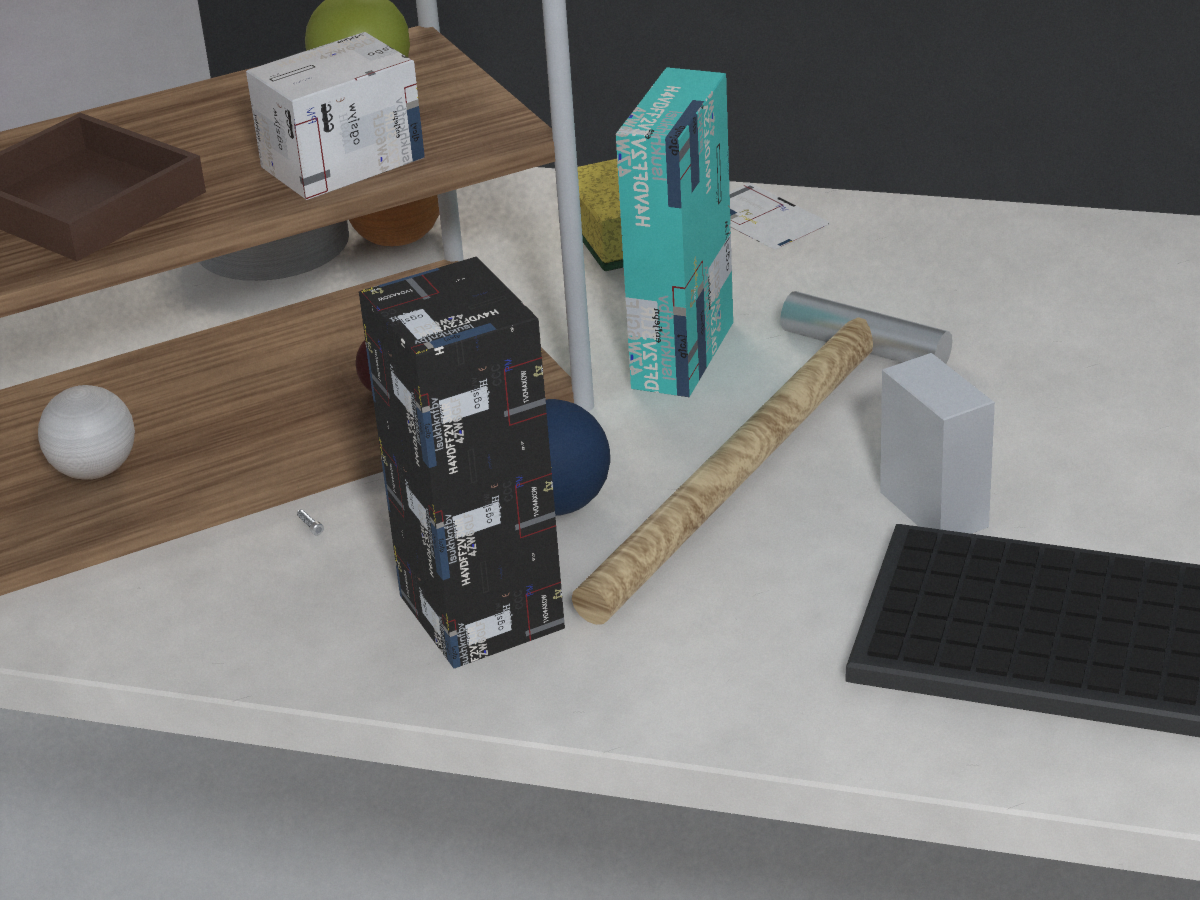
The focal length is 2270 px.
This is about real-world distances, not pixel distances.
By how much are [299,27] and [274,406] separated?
62.3 centimetres

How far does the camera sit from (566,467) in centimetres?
129.4

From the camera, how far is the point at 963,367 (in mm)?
1444

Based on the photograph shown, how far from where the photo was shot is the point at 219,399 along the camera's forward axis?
1441 millimetres

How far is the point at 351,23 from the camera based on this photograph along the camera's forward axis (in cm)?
135.8

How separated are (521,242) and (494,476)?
0.470 m

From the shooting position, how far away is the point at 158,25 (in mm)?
3655

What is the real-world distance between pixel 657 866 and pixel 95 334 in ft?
2.517

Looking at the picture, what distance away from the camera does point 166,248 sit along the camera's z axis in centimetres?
124.6

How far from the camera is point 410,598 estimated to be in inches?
49.65

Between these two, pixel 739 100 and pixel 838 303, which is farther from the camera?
pixel 739 100

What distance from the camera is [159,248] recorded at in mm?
1246

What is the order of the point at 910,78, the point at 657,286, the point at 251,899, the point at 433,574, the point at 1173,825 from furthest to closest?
the point at 251,899, the point at 910,78, the point at 657,286, the point at 433,574, the point at 1173,825

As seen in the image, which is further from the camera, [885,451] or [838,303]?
[838,303]

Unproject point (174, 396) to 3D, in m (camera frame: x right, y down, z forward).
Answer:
(-0.271, -0.034, 1.447)

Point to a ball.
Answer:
(86,432)

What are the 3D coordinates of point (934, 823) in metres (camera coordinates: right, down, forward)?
(0.166, 0.185, 1.128)

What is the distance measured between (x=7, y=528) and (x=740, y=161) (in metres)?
0.795
